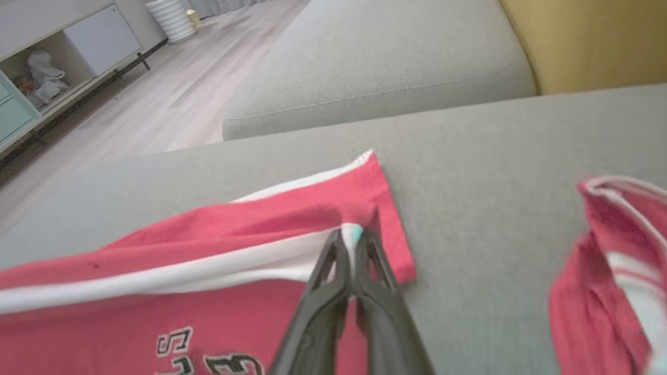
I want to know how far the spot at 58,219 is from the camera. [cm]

45.3

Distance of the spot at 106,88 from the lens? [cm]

271.0

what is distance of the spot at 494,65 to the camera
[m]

0.504

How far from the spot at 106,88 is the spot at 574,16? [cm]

315.1

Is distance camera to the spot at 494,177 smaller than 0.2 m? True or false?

False.

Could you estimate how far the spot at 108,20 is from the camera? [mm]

2410

